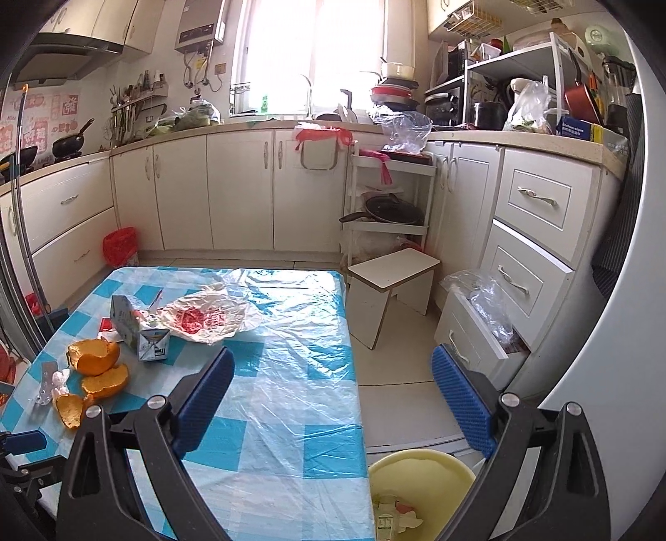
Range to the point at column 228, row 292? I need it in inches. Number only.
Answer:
15.5
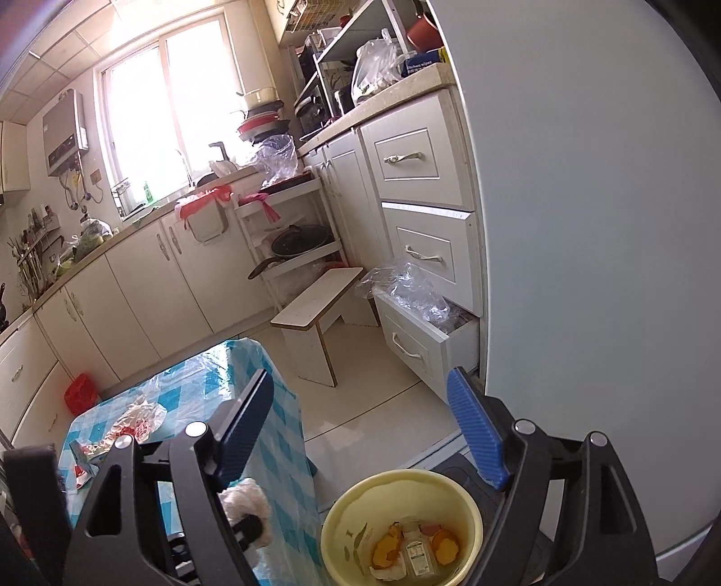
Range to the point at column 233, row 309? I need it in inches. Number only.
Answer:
51.4
